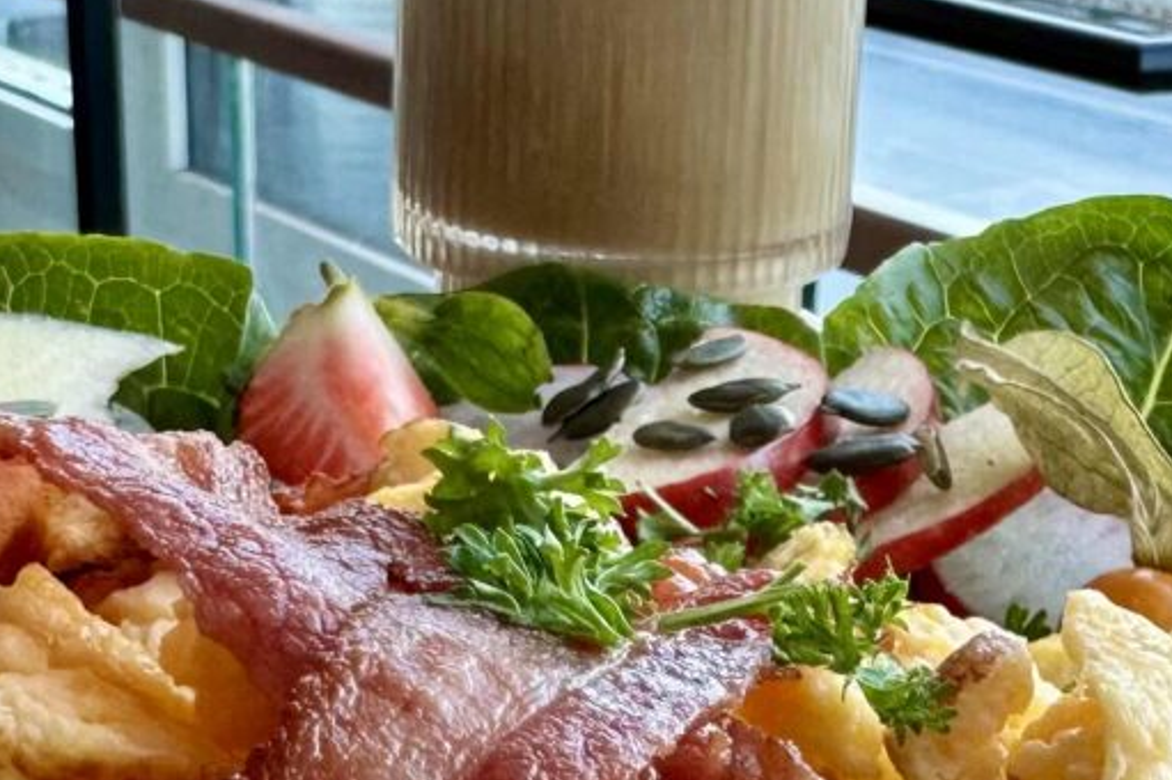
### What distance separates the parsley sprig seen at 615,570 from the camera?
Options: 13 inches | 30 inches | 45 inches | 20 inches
13 inches

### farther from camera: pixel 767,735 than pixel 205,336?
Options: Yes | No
No

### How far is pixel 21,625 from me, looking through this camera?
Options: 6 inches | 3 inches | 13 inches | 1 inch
13 inches

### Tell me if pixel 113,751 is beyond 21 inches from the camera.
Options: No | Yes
No

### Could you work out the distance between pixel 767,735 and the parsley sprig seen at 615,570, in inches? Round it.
1 inch.

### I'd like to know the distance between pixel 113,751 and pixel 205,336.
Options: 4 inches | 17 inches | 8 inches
8 inches

